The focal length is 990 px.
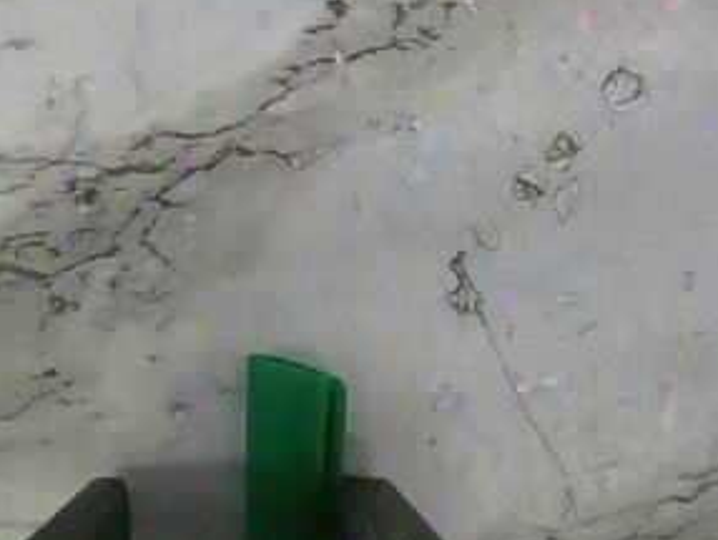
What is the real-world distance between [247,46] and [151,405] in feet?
0.178

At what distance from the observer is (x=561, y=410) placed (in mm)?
150

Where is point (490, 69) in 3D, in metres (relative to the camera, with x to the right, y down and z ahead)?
(0.018, -0.028, 0.145)

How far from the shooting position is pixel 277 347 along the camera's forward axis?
5.78 inches

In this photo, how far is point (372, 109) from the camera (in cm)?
14.5

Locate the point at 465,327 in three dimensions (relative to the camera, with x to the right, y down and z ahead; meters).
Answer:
(0.016, 0.009, 0.148)

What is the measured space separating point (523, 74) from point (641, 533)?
7.1 centimetres

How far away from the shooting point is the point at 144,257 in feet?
0.475

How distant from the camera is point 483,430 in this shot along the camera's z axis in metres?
0.149

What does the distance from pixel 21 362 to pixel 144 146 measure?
1.47 inches

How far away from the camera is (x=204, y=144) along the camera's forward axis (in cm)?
14.4

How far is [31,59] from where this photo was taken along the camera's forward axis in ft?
0.465

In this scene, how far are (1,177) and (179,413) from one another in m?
0.043

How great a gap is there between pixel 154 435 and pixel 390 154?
0.055 meters

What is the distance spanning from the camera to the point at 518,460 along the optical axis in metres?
0.150

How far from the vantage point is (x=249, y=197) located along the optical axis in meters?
0.145

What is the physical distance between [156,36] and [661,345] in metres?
0.086

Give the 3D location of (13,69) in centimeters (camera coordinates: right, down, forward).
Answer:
(-5.0, -2.9, 14.2)
